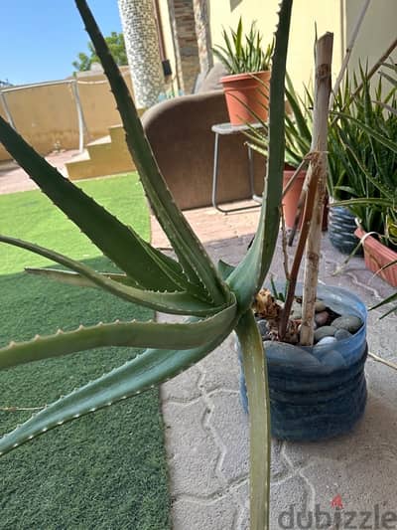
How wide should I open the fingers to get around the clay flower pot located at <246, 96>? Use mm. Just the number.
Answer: 235
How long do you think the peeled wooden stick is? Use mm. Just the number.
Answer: 553
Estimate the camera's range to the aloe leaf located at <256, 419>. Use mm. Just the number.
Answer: 938
